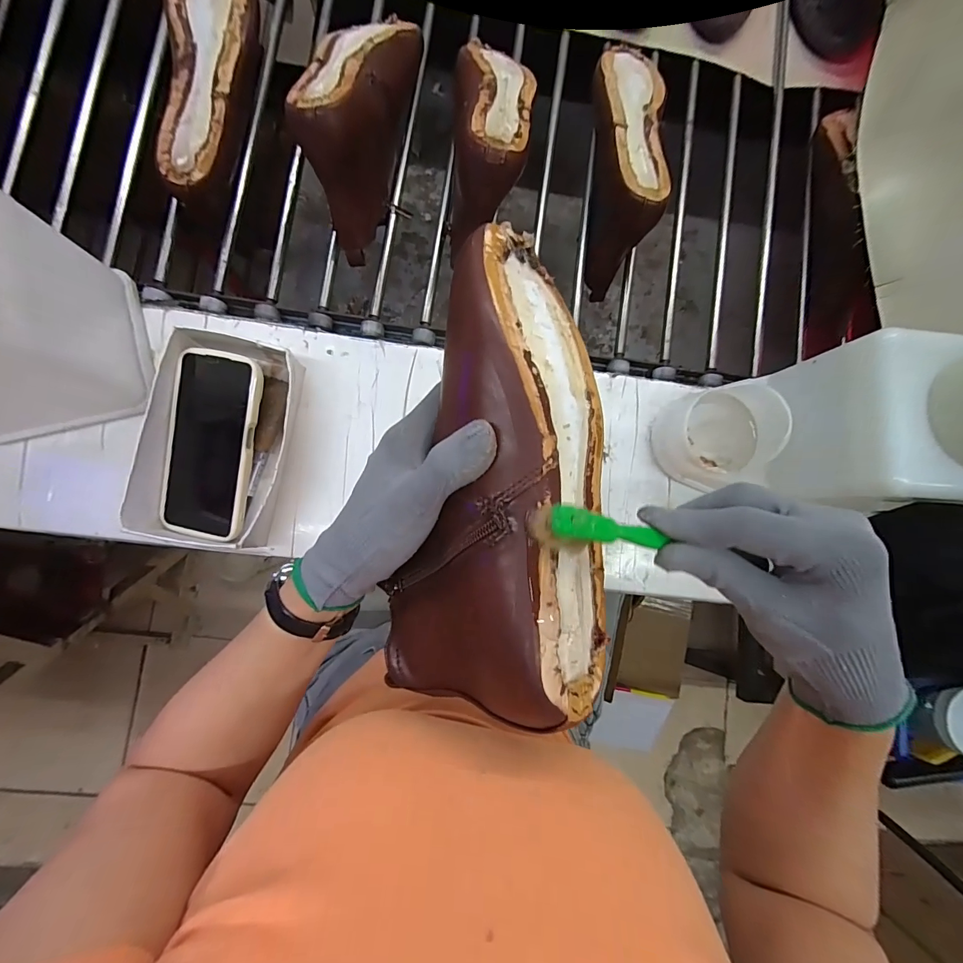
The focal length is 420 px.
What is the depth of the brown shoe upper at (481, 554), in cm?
22.7
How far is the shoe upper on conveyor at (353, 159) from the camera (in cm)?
44.2
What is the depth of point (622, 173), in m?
0.459
